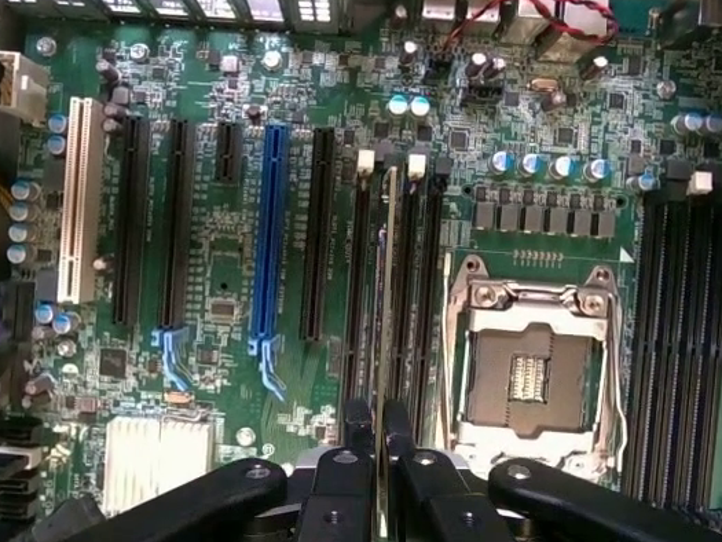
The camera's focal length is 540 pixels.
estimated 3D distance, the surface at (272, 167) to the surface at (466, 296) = 99 millimetres
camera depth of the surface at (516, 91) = 236 millimetres
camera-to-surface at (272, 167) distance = 226 millimetres
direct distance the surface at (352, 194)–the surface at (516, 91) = 84 millimetres
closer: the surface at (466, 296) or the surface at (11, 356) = The surface at (11, 356)
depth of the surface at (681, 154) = 239 millimetres
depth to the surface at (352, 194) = 234 millimetres
